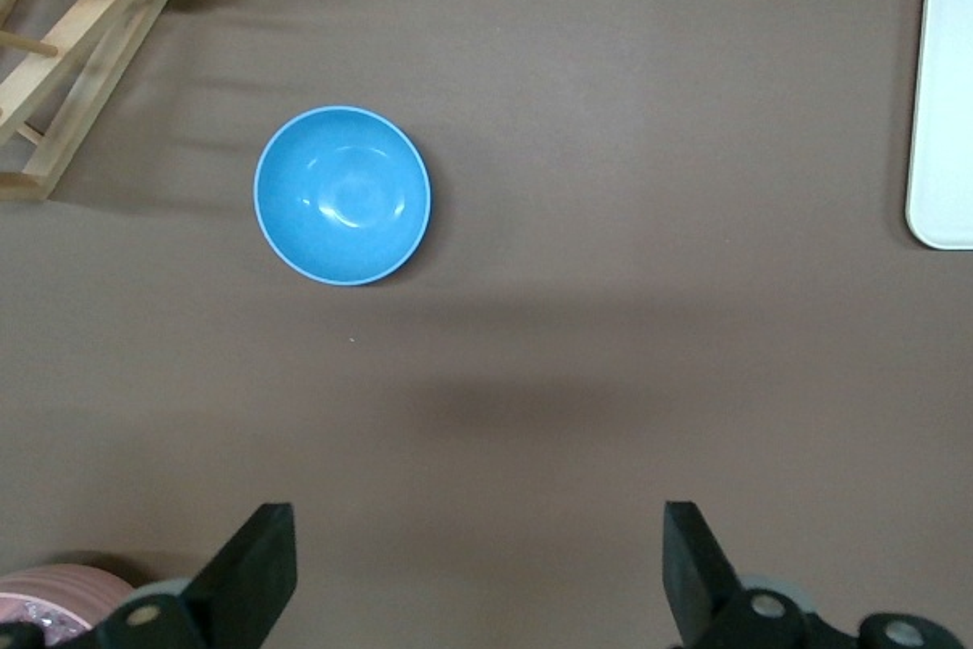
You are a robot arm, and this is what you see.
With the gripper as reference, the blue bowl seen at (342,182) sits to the left.
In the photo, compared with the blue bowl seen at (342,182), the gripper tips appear lower.
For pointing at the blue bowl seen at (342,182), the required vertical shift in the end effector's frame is up.
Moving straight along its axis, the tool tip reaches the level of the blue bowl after 13.9 in.
